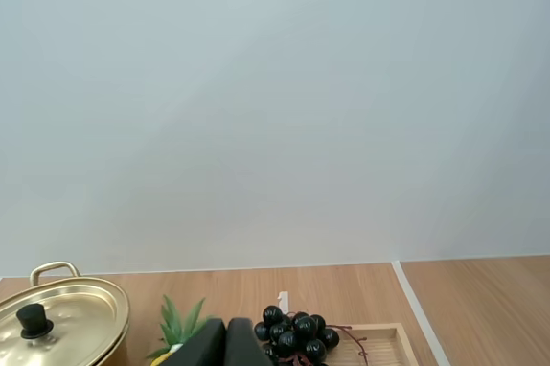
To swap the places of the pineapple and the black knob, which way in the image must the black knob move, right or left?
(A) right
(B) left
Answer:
A
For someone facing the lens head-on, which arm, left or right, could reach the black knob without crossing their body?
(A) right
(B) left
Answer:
A
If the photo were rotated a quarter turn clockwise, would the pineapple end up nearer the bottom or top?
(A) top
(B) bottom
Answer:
A
